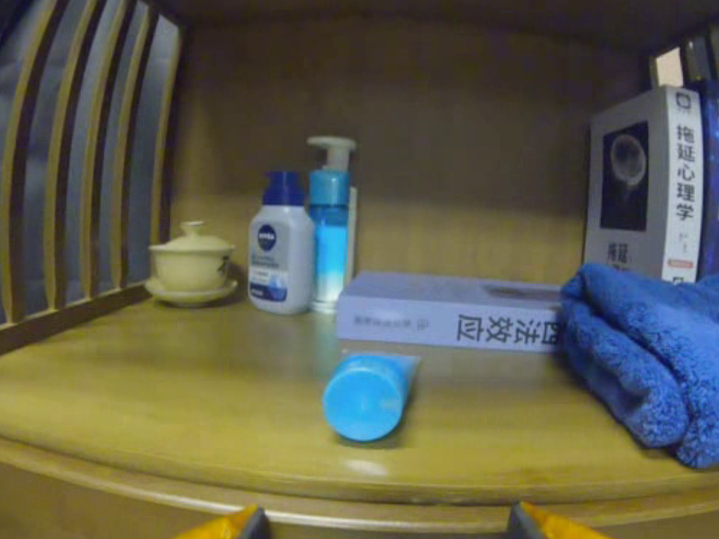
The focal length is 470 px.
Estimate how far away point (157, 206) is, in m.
0.437
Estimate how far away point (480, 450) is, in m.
0.184
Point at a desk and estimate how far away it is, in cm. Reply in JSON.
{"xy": [183, 407], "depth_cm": 20.3}
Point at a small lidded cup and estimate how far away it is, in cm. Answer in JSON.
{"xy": [192, 261], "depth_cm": 38.3}
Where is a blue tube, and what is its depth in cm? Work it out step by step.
Location: (368, 395)
Opposite edges: (325, 386), (407, 405)
Size in the image = √((407 − 325)² + (405 − 386)²) = 84 px
True size ≈ 3.2 cm
Distance = focal length × true size / size in the image = 470 × 3.2 / 84 = 17.9 cm
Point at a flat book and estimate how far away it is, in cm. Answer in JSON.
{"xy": [451, 310], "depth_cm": 32.5}
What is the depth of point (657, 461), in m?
0.172
